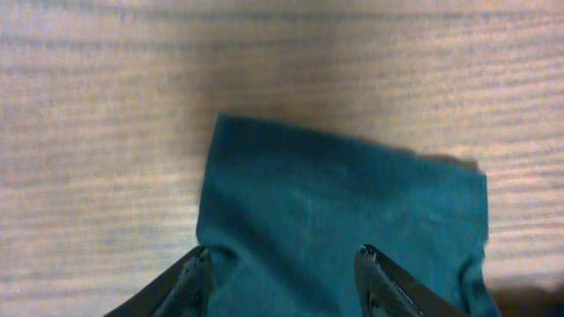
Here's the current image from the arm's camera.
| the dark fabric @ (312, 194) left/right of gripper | right |
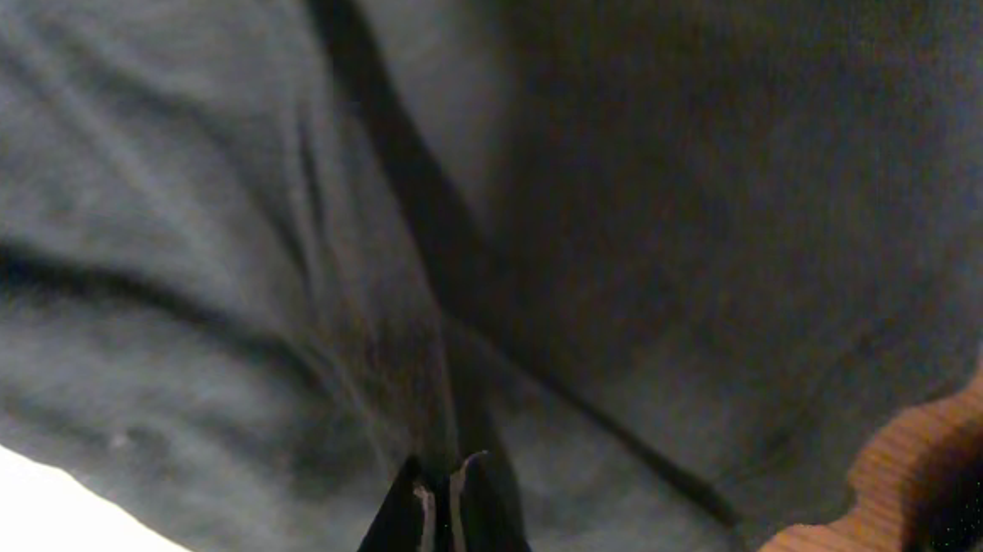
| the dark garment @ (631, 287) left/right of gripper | right |
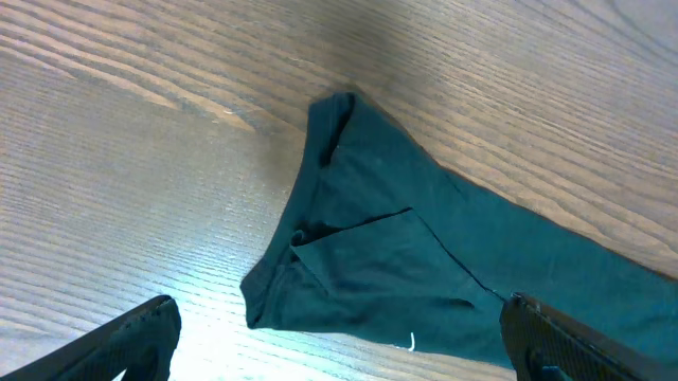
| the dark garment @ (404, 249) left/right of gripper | right |
